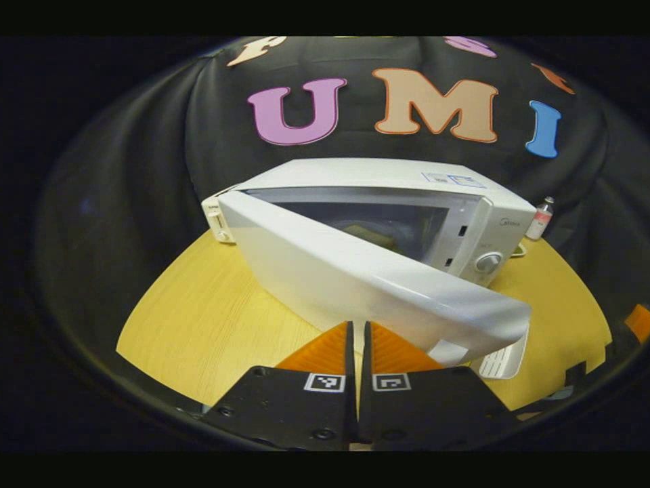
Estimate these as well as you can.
Query: Which of the white microwave at pixel [387, 183] or the white toaster at pixel [217, 220] is the shorter distance from the camera?
Result: The white microwave, by the look of it.
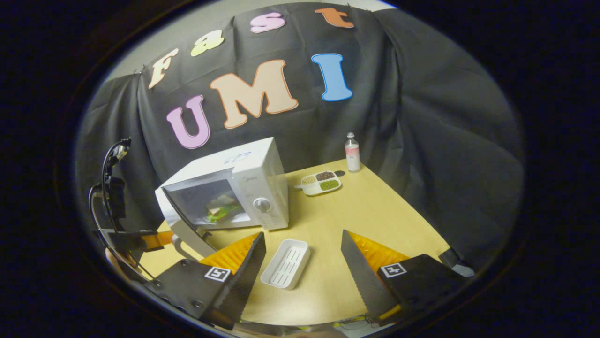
Query: Which of the white slotted tray at pixel [286, 264] or the divided dish at pixel [321, 183] is the shorter distance from the camera?
Result: The white slotted tray, by the look of it.
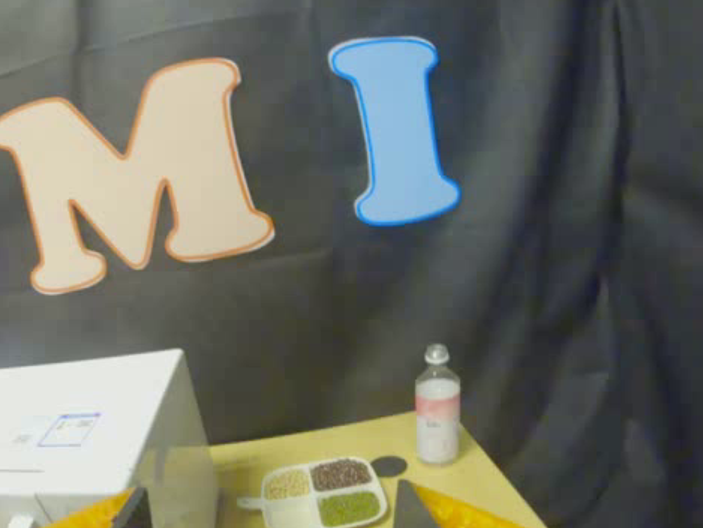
Query: Which of the small bottle at pixel [438, 404] or the microwave at pixel [6, 465] is the shorter distance from the camera?
Result: The microwave, by the look of it.
